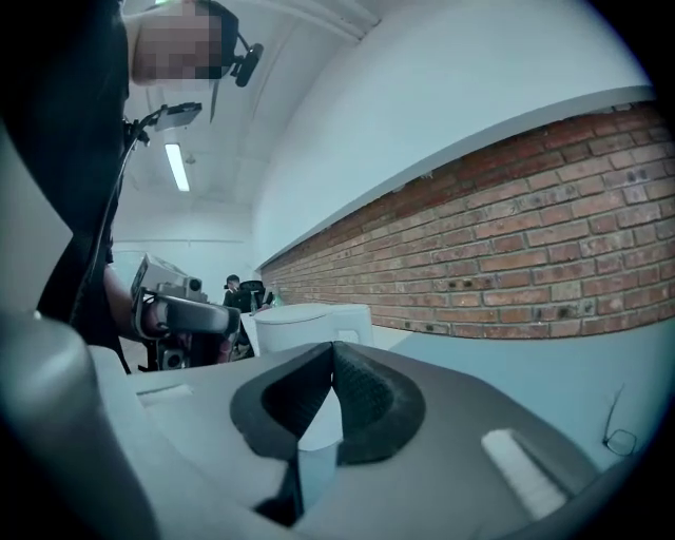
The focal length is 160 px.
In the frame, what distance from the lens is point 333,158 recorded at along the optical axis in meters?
0.86

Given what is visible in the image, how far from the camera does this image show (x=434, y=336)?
541mm

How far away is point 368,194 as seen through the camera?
698 mm

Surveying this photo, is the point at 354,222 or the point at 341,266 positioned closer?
the point at 354,222

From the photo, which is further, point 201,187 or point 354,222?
point 201,187

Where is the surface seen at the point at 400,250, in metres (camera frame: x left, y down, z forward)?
(-0.289, -0.062, 0.700)

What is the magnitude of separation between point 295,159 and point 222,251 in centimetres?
255.6

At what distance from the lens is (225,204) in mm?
2885

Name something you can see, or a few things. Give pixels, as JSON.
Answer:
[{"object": "kettle", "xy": [308, 326]}]

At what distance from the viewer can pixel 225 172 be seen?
7.154 ft

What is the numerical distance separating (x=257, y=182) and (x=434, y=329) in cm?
334.3

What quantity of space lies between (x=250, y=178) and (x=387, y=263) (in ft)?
9.68

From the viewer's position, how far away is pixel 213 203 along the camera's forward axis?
2744 mm

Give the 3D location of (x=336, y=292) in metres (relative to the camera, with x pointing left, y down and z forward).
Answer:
(0.003, 0.196, 1.067)

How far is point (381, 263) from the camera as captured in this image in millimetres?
783

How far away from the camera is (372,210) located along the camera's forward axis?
822 millimetres

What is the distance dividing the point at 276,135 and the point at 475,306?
265.2cm

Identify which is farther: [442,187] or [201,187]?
[201,187]
